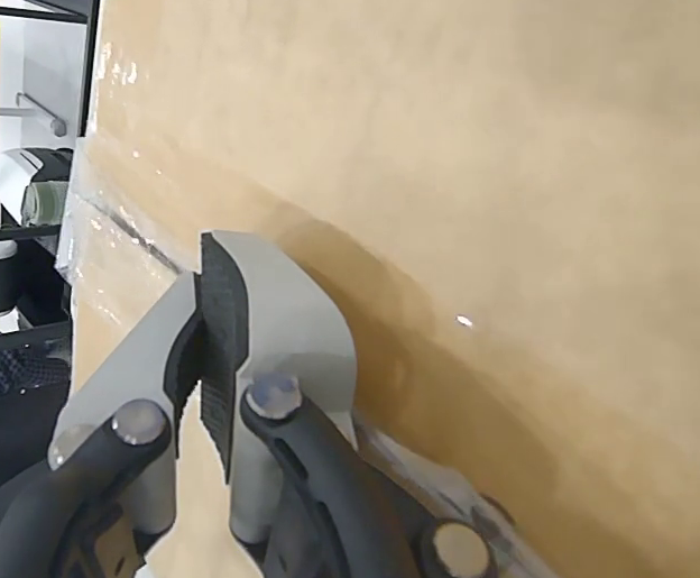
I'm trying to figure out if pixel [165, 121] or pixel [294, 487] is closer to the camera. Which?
Pixel [294, 487].
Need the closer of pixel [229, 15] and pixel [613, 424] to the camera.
Pixel [613, 424].
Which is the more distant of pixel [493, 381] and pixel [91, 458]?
Pixel [493, 381].
